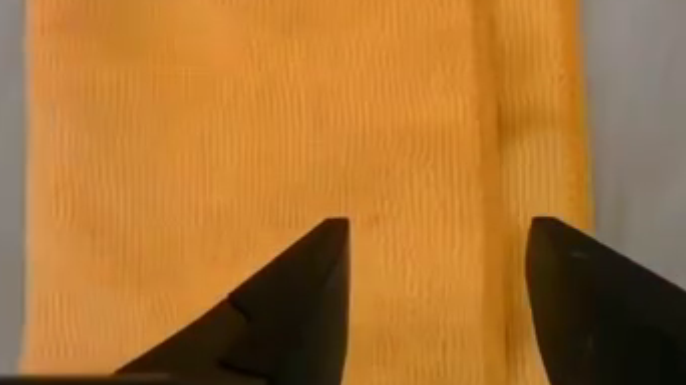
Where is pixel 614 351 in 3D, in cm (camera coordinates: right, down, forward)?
(3.1, 1.8, 7.5)

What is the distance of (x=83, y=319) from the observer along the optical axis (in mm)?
195

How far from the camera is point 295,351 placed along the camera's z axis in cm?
7.0

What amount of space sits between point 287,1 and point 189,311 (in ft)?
0.302

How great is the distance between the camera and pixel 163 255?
19.0cm

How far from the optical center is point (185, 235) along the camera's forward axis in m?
0.188

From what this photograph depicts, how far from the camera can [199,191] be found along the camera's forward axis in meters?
0.187

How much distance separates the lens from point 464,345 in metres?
0.172

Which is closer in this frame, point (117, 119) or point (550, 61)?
point (550, 61)

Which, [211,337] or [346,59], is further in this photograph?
[346,59]

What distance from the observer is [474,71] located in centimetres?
16.8

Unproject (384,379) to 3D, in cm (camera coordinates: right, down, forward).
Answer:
(1.1, 5.0, 17.6)

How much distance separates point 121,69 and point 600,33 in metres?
0.136

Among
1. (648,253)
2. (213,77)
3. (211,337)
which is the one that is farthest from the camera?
(213,77)

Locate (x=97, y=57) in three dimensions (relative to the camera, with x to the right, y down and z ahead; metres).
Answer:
(-0.072, -0.040, 0.193)

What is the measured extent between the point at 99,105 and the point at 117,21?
1.00 inches

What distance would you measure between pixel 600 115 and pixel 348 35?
7.1 centimetres

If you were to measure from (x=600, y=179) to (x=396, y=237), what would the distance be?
56mm

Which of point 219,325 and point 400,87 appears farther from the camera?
point 400,87

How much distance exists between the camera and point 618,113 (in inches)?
6.49

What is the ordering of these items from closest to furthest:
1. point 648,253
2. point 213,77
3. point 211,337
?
point 211,337 → point 648,253 → point 213,77

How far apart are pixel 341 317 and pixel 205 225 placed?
3.89 inches

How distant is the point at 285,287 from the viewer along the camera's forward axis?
0.081m
